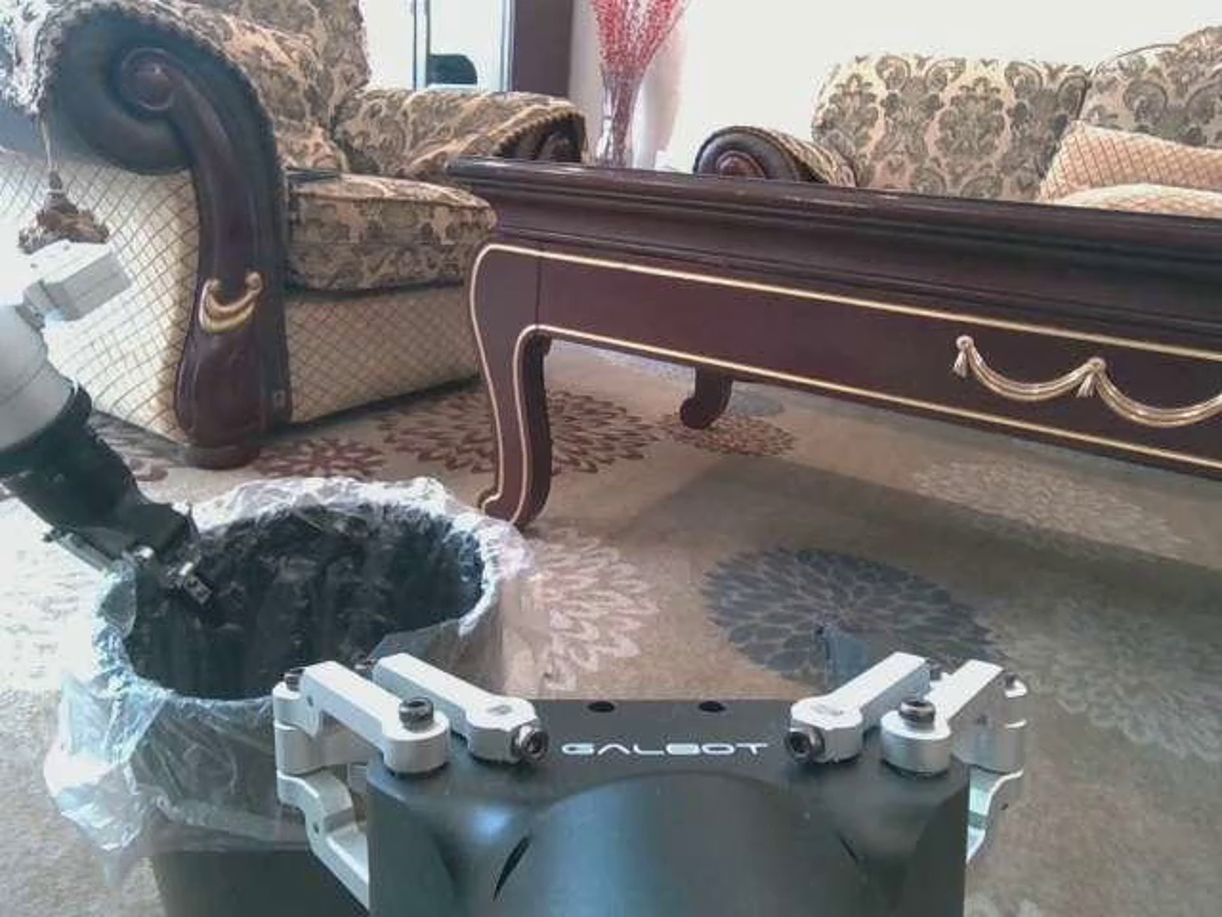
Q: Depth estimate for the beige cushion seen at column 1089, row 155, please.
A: The camera is 204.2 centimeters from the beige cushion seen at column 1089, row 155.
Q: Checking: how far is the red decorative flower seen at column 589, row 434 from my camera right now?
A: The depth is 156.8 centimeters.
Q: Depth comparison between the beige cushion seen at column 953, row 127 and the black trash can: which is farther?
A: Farther: the beige cushion
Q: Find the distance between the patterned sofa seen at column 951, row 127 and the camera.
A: Approximately 224.2 centimeters.
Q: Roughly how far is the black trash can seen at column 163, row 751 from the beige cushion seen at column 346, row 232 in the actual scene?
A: My estimate is 108.6 centimeters.
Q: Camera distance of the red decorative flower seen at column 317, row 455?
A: Somewhere near 133.3 centimeters.
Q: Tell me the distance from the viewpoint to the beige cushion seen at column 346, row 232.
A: Estimated at 126.2 centimeters.
